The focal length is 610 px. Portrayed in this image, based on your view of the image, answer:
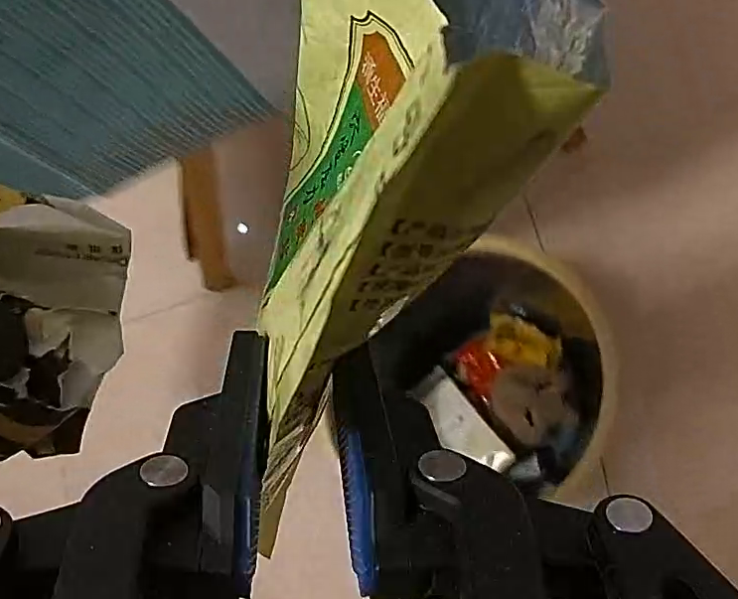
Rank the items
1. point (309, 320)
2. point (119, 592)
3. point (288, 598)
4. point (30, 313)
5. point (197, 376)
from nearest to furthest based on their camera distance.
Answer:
1. point (119, 592)
2. point (309, 320)
3. point (30, 313)
4. point (288, 598)
5. point (197, 376)

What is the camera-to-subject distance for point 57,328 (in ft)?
0.49

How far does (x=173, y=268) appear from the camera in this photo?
884mm

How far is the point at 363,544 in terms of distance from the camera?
7.5 cm

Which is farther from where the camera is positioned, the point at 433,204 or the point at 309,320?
the point at 309,320

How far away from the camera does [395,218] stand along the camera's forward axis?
0.07 metres

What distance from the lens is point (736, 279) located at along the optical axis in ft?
1.99

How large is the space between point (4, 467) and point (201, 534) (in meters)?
1.09

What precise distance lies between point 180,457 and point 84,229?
3.80 inches

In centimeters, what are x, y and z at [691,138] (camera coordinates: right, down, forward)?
(40.2, -17.9, 65.7)

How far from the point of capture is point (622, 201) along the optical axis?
2.218ft

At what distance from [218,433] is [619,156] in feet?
2.33

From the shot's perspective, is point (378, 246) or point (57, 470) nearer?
point (378, 246)

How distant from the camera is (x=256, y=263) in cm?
83.2

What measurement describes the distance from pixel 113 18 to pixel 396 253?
18.0cm

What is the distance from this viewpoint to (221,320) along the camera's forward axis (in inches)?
32.82

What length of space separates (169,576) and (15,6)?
0.20m

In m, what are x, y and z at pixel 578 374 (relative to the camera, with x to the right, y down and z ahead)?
(0.215, 0.080, 0.600)

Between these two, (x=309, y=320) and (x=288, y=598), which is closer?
(x=309, y=320)

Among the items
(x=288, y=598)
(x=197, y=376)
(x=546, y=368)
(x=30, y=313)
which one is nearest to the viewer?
(x=30, y=313)

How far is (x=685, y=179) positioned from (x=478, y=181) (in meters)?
0.71

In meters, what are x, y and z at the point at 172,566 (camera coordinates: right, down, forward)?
(-0.022, 0.033, 0.066)

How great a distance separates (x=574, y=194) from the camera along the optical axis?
2.296ft
